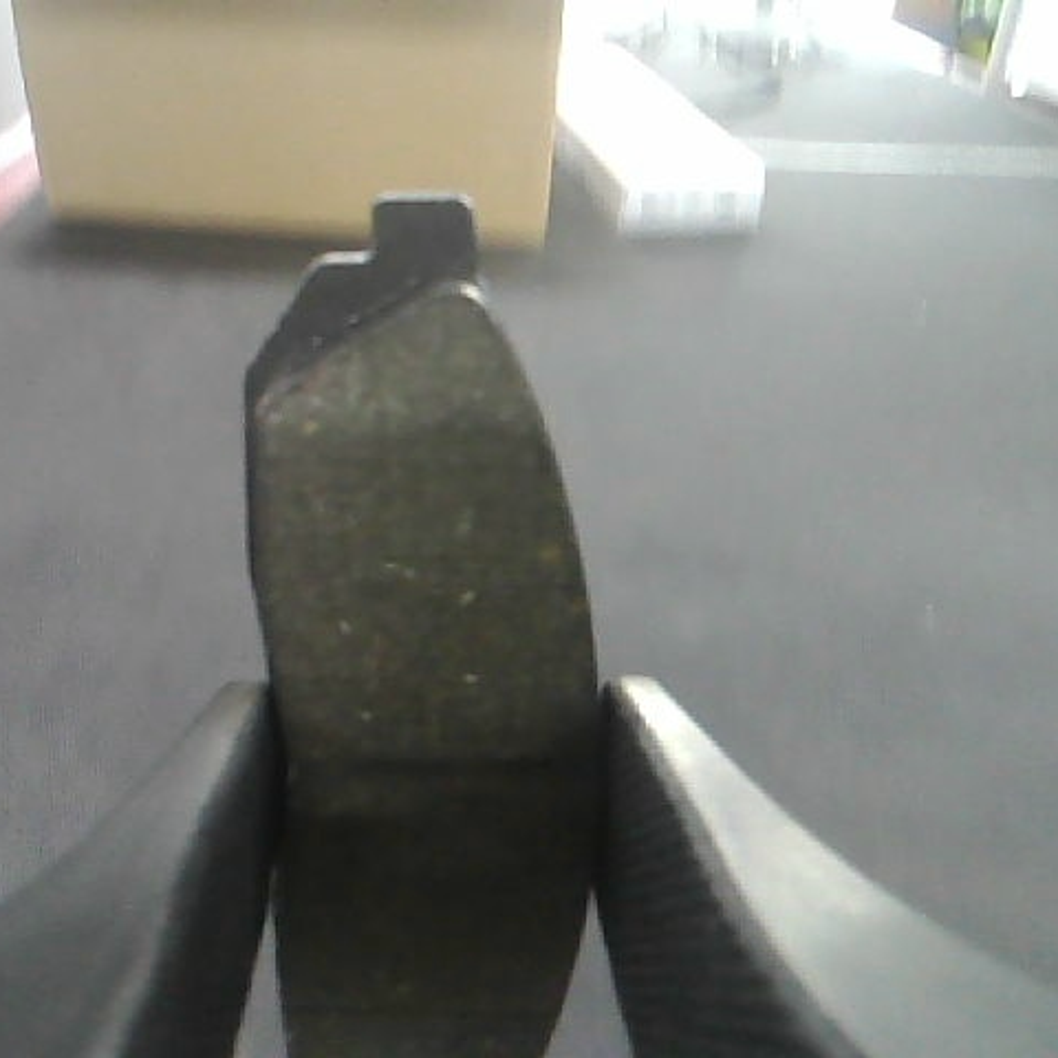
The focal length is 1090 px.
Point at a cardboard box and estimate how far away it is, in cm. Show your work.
Position in the image: (250, 115)
Edge pixels: (34, 122), (552, 122)
Span in pixels = 552 - 34 = 518 px
Real span: about 44.2 cm
Distance from the camera = focal length * real span / span in pixels = 1090 * 44.2 / 518 = 93.0 cm
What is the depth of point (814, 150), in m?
1.279
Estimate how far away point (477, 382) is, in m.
0.113
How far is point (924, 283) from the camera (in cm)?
92.6
